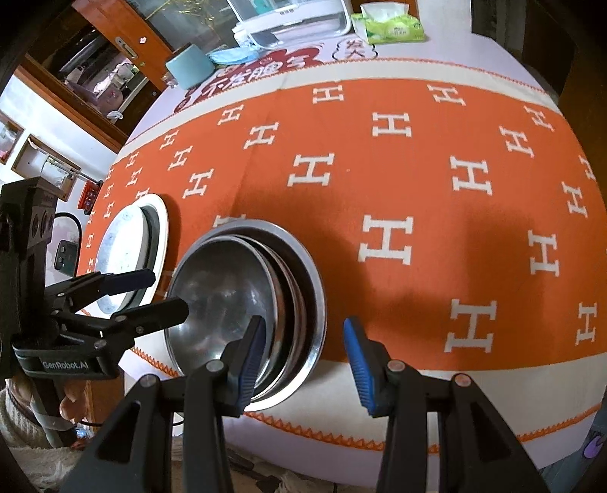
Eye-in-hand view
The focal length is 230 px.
From the viewpoint of this photo, the spot at column 239, row 264 is 16 cm away.
The camera sees the spot at column 166, row 125 at a depth of 43 cm.
Between the spot at column 327, row 101 and the spot at column 449, row 350, the one closer to the camera is the spot at column 449, row 350.
A string stretched from the spot at column 327, row 101 to the spot at column 326, row 436 would measure 39 cm.
Between the spot at column 160, row 376 and the spot at column 449, row 350, the distance is 32 cm.
